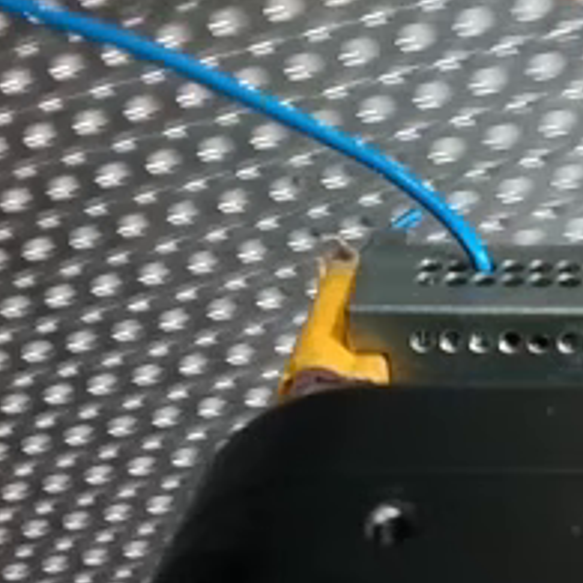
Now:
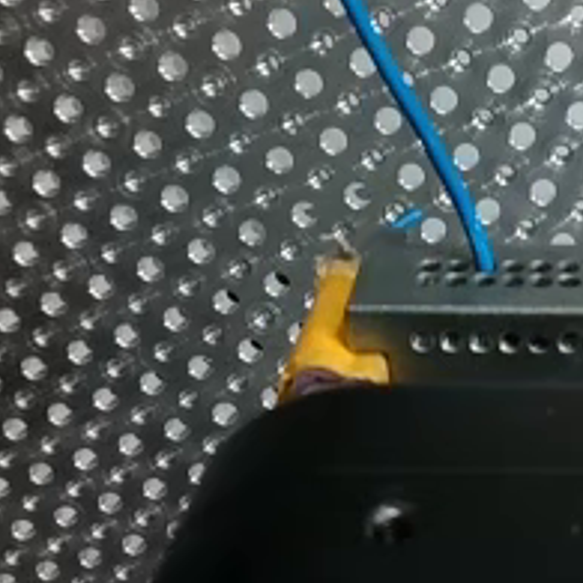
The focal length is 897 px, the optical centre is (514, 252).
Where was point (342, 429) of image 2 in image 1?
on the gripper
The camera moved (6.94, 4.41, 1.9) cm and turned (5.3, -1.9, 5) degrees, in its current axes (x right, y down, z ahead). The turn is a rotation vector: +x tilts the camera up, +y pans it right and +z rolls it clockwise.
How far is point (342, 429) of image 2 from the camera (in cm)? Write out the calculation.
Same point in image 1: it moves with the camera, so can't triangulate
Depth ≈ 8.7 cm
